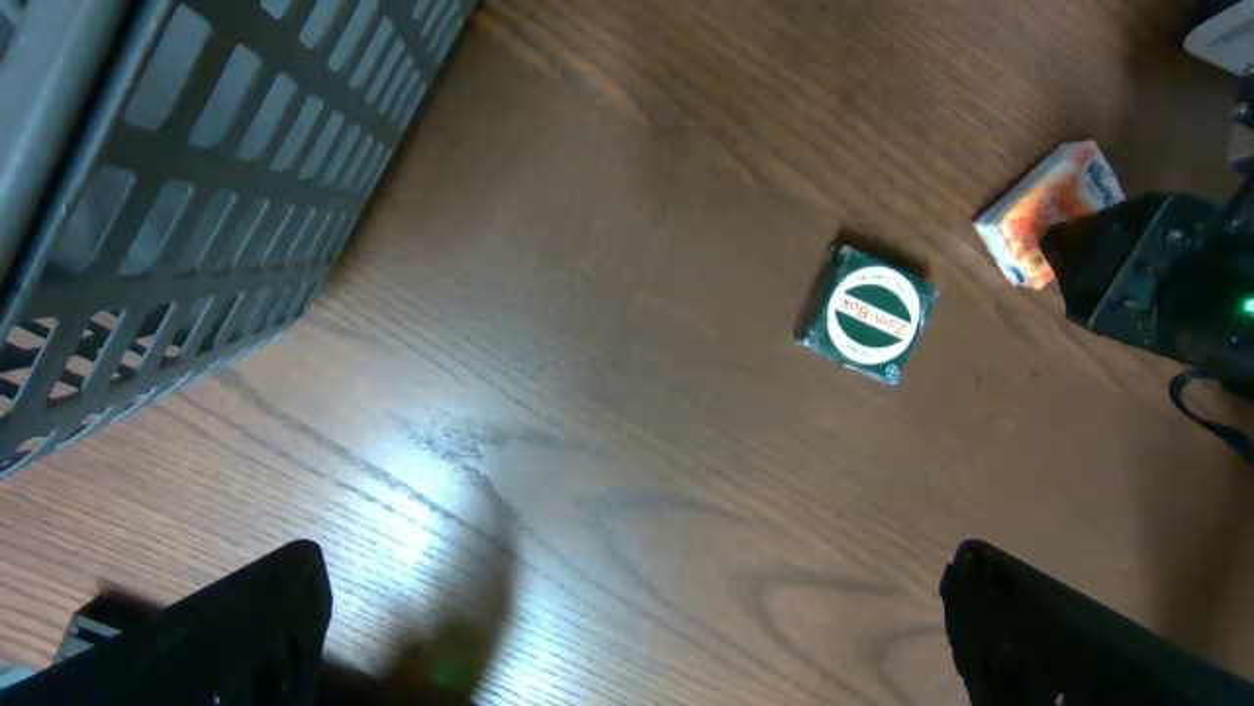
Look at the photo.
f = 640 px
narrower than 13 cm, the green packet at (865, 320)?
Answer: Yes.
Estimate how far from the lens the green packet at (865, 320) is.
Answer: 362 mm.
